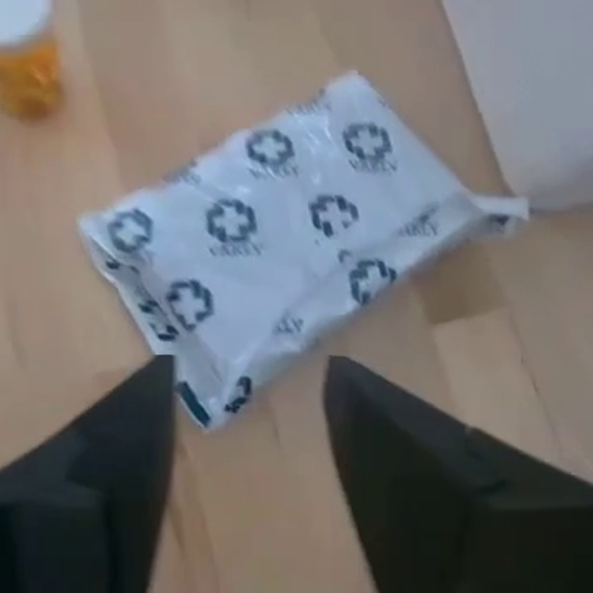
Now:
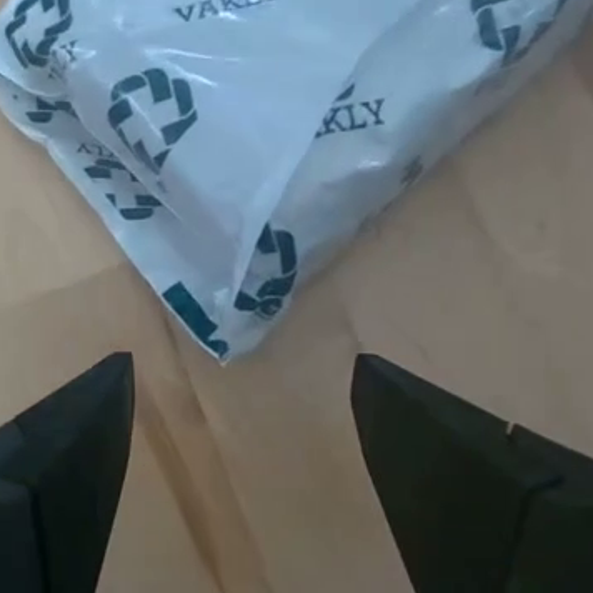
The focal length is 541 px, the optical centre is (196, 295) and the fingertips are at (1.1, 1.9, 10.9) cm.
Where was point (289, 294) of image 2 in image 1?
[244, 404]
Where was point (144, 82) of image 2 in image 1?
[188, 285]
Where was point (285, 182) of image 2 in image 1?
[253, 353]
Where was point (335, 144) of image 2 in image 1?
[277, 338]
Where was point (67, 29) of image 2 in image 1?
[149, 243]
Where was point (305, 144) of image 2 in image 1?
[264, 337]
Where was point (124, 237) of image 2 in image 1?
[156, 348]
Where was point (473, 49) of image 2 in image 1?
[348, 299]
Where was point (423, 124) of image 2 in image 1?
[319, 330]
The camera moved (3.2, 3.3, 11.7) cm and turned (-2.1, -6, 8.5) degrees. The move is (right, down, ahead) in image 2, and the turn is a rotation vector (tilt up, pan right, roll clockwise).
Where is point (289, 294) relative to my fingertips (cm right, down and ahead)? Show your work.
Match in image 1: (244, 404)
Lens distortion: small
With the camera's turn undone = (244, 404) rotated by (2.1, 6, -8.5) degrees = (316, 373)
Disparity in y = 373 - 294 = 79 px
Pixels from centre = 373 - 295 = 78 px
Depth = (focal length * move down - pixels from centre * move ahead) / disparity = (541 * 3.3 - 78 * 11.7) / 79 = (1785.3 - 912.6) / 79 = 872.7 / 79 = 11.0 cm
Right of the camera = (x - centre x) * depth / focal length = (289 - 196) * 11.0 / 541 = 1.9 cm
Down from the camera = (y - centre y) * depth / focal length = (294 - 295) * 11.0 / 541 = 0.0 cm
From the fingertips = (right, down, depth) - fingertips = (1.9, 0.0, 11.0) - (1.1, 1.9, 10.9) = (0.8, -1.9, 0.1) cm
Between the fingers? maybe
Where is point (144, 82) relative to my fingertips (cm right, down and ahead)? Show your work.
Match in image 1: (188, 285)
Lens distortion: small
With the camera's turn undone = (188, 285) rotated by (2.1, 6, -8.5) degrees = (242, 262)
Disparity in y = 262 - 82 = 180 px
Pixels from centre = 262 - 295 = -33 px
Depth = (focal length * move down - pixels from centre * move ahead) / disparity = (541 * 3.3 - (-33) * 11.7) / 180 = (1785.3 - (-386.1)) / 180 = 2171.4 / 180 = 12.1 cm
Right of the camera = (x - centre x) * depth / focal length = (144 - 196) * 12.1 / 541 = -1.2 cm
Down from the camera = (y - centre y) * depth / focal length = (82 - 295) * 12.1 / 541 = -4.8 cm
From the fingertips = (right, down, depth) - fingertips = (-1.2, -4.8, 12.1) - (1.1, 1.9, 10.9) = (-2.3, -6.7, 1.2) cm
Between the fingers? no
